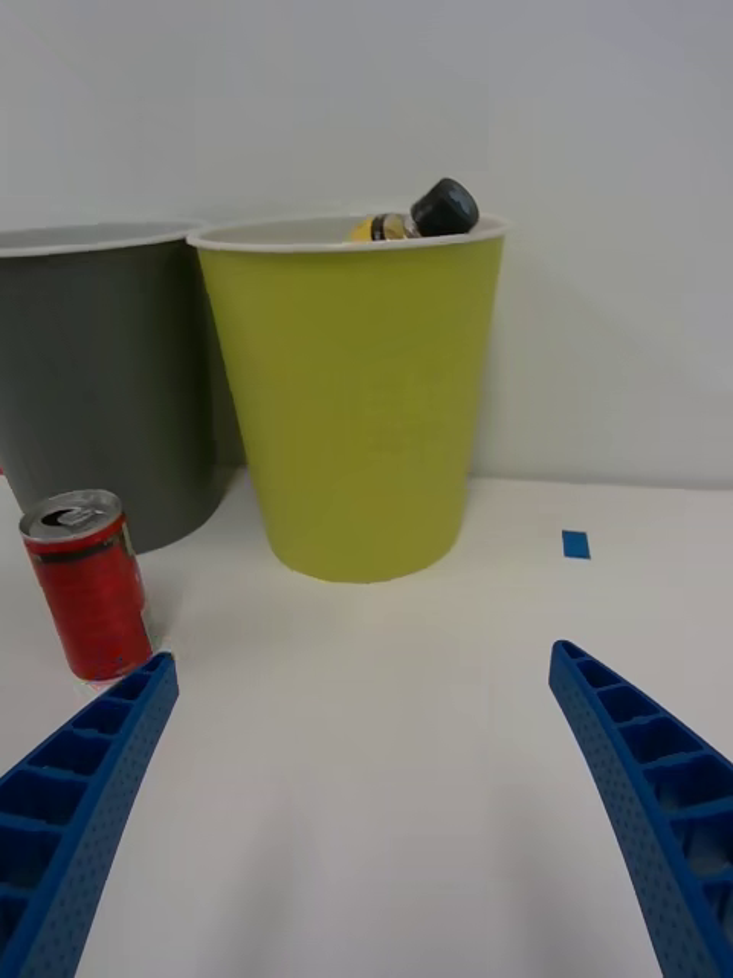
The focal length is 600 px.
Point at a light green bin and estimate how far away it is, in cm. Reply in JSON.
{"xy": [359, 398], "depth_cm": 35.2}
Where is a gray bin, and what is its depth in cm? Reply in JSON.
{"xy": [95, 382], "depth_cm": 39.2}
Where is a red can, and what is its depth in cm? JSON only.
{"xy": [89, 582], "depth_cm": 31.8}
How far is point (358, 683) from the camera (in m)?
0.350
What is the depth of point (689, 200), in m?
0.432
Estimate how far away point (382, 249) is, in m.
0.300
